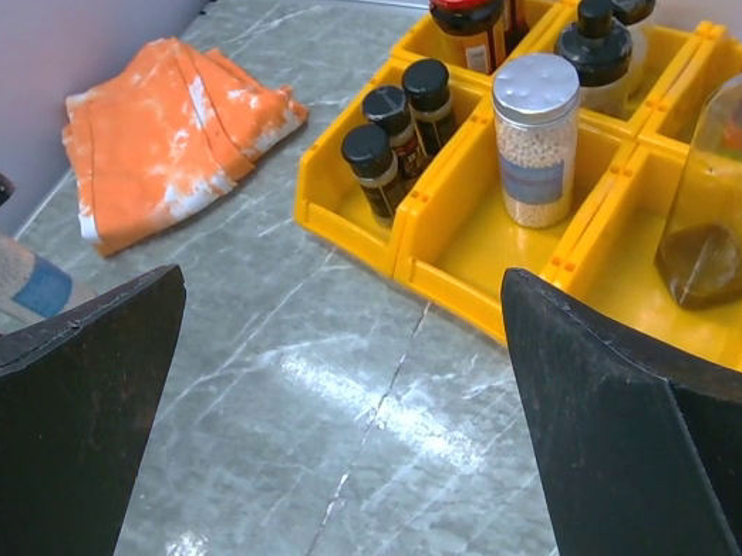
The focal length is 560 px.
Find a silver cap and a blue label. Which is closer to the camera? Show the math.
Silver cap: at (536, 87), depth ≈ 37.7 cm
Blue label: at (43, 296), depth ≈ 51.7 cm
Comparison: 37.7 < 51.7
Closer to the camera: silver cap
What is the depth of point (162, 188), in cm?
60.2
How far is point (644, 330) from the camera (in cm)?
41.8
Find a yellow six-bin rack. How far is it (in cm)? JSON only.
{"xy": [451, 243], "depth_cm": 49.9}
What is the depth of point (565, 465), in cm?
10.4
